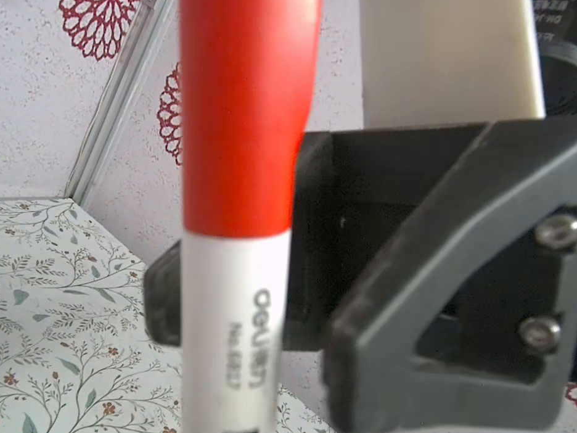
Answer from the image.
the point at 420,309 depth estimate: 7.1 cm
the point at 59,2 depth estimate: 59.7 cm
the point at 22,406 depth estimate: 35.8 cm
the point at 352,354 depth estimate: 6.3 cm
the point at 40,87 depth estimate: 63.9 cm
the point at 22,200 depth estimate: 65.9 cm
